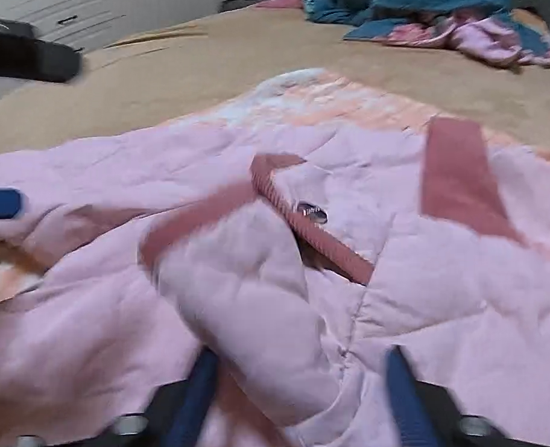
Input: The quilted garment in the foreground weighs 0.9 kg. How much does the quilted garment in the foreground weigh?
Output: 0.9 kg
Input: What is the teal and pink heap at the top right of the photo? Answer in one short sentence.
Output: It is a pile of crumpled fabric, probably clothes.
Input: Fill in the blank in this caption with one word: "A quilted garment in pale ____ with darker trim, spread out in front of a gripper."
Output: Pink
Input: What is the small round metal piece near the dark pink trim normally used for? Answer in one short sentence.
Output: It is a snap fastener normally used to hold a garment closed.
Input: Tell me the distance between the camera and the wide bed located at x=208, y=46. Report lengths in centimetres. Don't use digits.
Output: Eighty-five centimetres
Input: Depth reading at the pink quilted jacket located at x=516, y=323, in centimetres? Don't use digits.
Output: Thirteen centimetres
